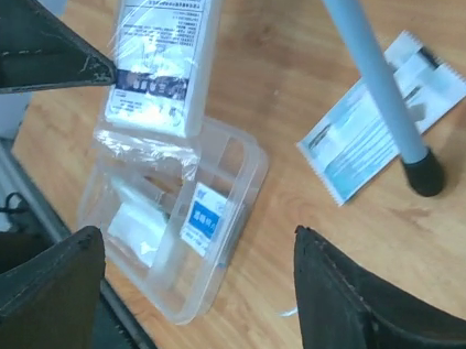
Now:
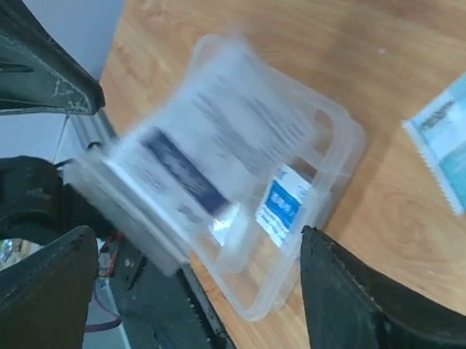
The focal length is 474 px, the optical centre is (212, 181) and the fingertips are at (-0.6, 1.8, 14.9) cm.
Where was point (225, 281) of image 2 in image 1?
[157, 296]
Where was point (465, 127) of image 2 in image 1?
[340, 141]
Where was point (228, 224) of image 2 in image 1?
[156, 245]
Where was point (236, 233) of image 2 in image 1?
[163, 253]
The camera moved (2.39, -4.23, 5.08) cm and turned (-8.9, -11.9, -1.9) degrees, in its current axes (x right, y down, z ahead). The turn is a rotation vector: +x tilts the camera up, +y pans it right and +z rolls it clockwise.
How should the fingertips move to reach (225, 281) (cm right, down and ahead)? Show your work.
Same point in image 1: (157, 296)
Lens distortion: small
With the camera's turn undone = (157, 296) rotated by (8.9, 11.9, 1.9) degrees = (254, 220)
Disparity in y = 220 − 281 = -61 px
Pixels from centre = 220 − 181 = 39 px
Depth = (focal length × move down − pixels from centre × move ahead) / disparity = (474 × (-4.23) − 39 × 5.08) / (-61) = (-2005.02 − 198.12) / (-61) = -2203.14 / (-61) = 36.1 cm
Right of the camera = (x − centre x) × depth / focal length = (225 − 212) × 36.1 / 474 = 1.0 cm
Down from the camera = (y − centre y) × depth / focal length = (281 − 181) × 36.1 / 474 = 7.6 cm
Offset = (right, down, depth) − fingertips = (1.0, 7.6, 36.1) − (-0.6, 1.8, 14.9) = (1.6, 5.8, 21.2) cm
Is that point where the fingertips would close? no
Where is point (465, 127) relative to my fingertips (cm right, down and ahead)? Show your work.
Same point in image 1: (340, 141)
Lens distortion: small
With the camera's turn undone = (340, 141) rotated by (8.9, 11.9, 1.9) degrees = (462, 65)
Disparity in y = 65 − 127 = -62 px
Pixels from centre = 65 − 181 = -116 px
Depth = (focal length × move down − pixels from centre × move ahead) / disparity = (474 × (-4.23) − (-116) × 5.08) / (-62) = (-2005.02 − (-589.28)) / (-62) = -1415.74 / (-62) = 22.8 cm
Right of the camera = (x − centre x) × depth / focal length = (465 − 212) × 22.8 / 474 = 12.2 cm
Down from the camera = (y − centre y) × depth / focal length = (127 − 181) × 22.8 / 474 = -2.6 cm
Offset = (right, down, depth) − fingertips = (12.2, -2.6, 22.8) − (-0.6, 1.8, 14.9) = (12.8, -4.4, 7.9) cm
Is that point where the fingertips would close? no
